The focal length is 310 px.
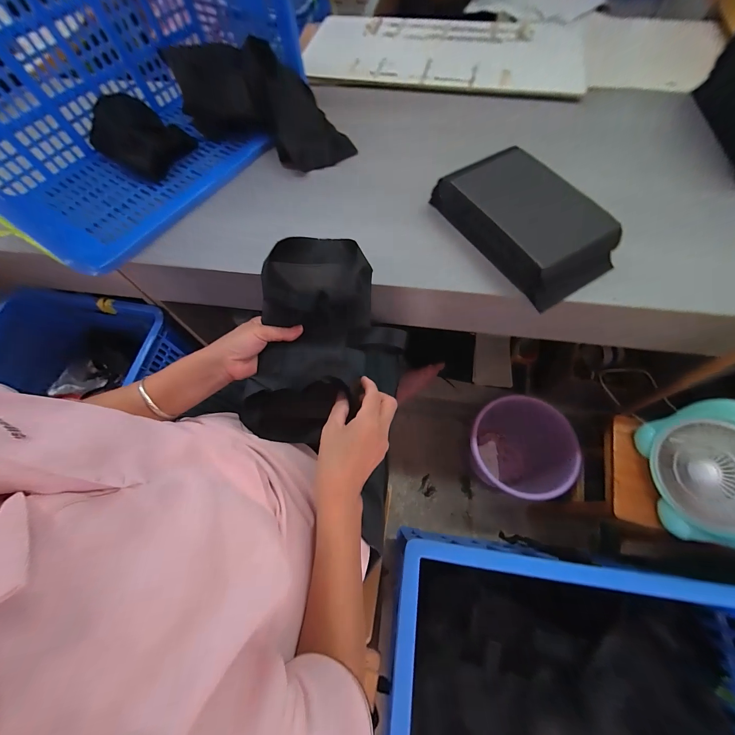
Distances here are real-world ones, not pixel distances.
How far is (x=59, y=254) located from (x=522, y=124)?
95.3 cm

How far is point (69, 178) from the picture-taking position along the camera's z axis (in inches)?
25.07

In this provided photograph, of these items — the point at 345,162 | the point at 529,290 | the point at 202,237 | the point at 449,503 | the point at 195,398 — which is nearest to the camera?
the point at 195,398

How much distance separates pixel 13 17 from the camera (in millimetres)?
517

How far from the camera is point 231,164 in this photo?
63.6cm

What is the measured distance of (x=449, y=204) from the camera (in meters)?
0.54

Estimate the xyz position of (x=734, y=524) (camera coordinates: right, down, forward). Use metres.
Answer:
(0.597, 0.256, 0.508)

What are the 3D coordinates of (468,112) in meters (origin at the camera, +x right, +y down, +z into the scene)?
(0.237, -0.596, 0.727)

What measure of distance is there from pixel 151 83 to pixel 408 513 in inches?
51.77

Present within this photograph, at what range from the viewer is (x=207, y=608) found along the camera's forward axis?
17.9cm

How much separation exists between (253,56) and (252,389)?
2.278 ft

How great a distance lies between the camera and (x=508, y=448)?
104.2cm

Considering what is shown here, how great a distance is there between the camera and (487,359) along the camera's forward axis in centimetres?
96.6

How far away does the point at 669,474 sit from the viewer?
0.63 metres

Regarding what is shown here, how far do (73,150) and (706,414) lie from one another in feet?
4.33

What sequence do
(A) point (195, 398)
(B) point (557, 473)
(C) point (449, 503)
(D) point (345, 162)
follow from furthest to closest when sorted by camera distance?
(C) point (449, 503), (B) point (557, 473), (D) point (345, 162), (A) point (195, 398)

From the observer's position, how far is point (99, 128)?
25.28 inches

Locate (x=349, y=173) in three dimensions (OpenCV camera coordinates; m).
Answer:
(-0.038, -0.412, 0.661)

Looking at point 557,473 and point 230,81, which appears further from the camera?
point 557,473

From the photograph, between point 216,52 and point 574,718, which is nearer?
point 574,718

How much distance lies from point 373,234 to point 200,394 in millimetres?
425

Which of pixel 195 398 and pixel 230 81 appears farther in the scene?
pixel 230 81

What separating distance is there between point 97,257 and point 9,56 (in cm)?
37.2
